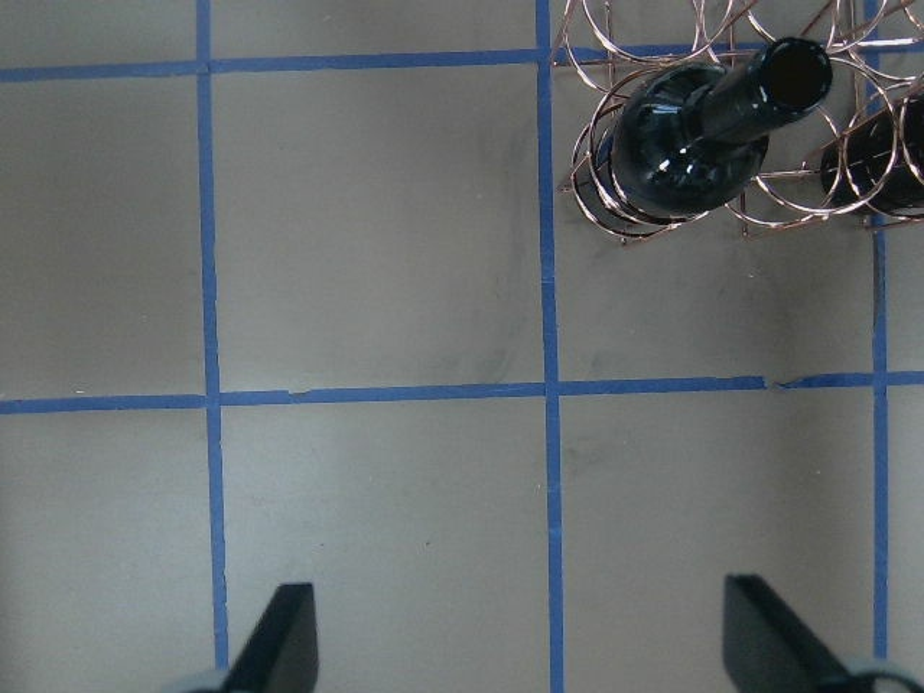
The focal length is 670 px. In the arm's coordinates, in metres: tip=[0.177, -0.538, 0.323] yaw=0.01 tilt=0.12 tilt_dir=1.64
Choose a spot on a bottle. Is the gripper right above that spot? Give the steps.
Bottle: at (685, 147)
Spot straight below the gripper: (487, 440)
Gap right in the picture ≈ 0.086 m
Gap up in the picture ≈ 0.149 m
Picture right, in the arm's axes = (cos(yaw), sin(yaw)) = (cos(0.01), sin(0.01)) = (1.000, 0.010)
Picture up, in the arm's axes = (-sin(yaw), cos(yaw)) = (-0.010, 1.000)
Move = gap right × picture right + gap up × picture up = 0.086 × (1.000, 0.010) + 0.149 × (-0.010, 1.000) = (0.085, 0.150) m
Goal = tip + move = (0.177, -0.538) + (0.085, 0.150) = (0.262, -0.388) m
Length of the move = √(0.085² + 0.150²) = 0.172 m
Lined up (within 0.02 m)? 0.172 ≥ 0.02, so no
